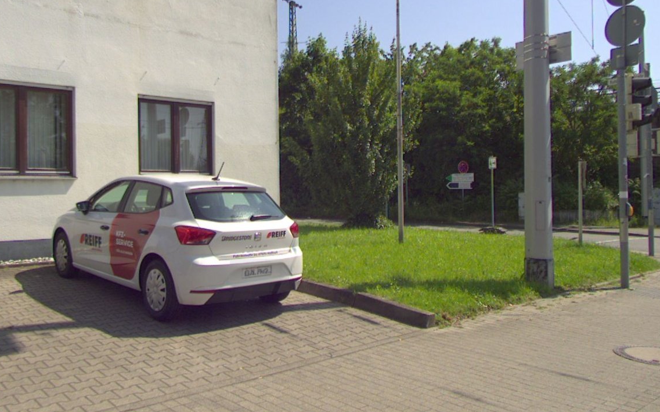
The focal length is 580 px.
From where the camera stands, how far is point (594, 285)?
354 inches

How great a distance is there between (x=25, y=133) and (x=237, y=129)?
422cm

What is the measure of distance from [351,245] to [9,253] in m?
5.86

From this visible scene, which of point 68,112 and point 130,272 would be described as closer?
point 130,272

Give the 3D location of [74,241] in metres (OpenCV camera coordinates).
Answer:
(-3.33, 0.45, 7.17)

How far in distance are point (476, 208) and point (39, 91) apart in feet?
78.1

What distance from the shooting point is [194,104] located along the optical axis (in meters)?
11.0

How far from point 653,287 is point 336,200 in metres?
9.39

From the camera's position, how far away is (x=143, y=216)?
6074 mm

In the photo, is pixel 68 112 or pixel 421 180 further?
pixel 421 180

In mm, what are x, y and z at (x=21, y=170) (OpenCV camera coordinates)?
(-4912, -544, 8648)

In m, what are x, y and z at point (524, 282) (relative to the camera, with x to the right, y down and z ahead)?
(2.61, 0.99, 8.30)

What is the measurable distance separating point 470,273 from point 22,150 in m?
7.09

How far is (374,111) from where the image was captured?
1779 centimetres

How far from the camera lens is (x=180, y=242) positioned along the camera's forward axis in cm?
556

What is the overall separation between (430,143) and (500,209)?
4.61m

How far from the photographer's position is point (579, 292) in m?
8.48

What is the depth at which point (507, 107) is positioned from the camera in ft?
97.3

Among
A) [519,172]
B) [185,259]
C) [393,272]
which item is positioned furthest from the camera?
[519,172]

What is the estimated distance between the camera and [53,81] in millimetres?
8942

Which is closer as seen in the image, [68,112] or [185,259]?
[185,259]

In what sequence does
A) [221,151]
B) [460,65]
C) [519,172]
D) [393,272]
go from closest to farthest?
1. [393,272]
2. [221,151]
3. [519,172]
4. [460,65]

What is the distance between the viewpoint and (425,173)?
103 ft
